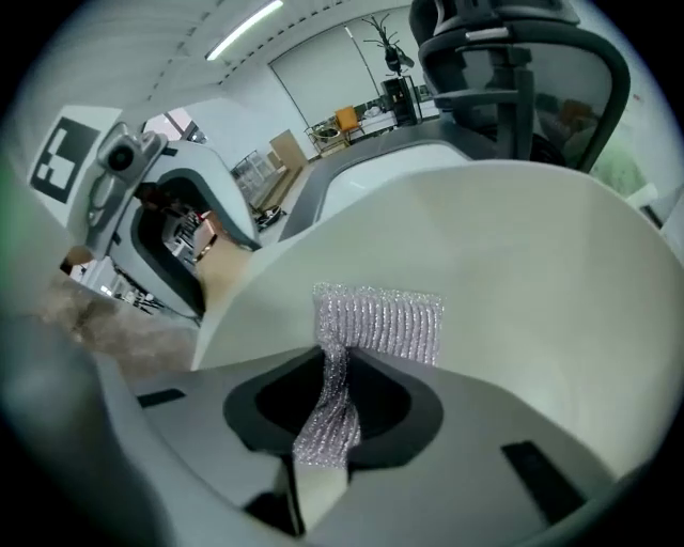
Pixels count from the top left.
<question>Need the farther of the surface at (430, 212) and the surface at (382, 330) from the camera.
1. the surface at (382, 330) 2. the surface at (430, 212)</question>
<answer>1. the surface at (382, 330)</answer>
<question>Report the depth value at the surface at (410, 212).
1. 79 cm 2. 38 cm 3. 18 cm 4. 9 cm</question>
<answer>4. 9 cm</answer>
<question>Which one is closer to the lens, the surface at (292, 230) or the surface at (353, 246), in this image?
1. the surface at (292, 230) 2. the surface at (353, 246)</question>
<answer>2. the surface at (353, 246)</answer>
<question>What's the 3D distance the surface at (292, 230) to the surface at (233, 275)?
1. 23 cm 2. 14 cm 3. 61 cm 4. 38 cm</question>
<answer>1. 23 cm</answer>
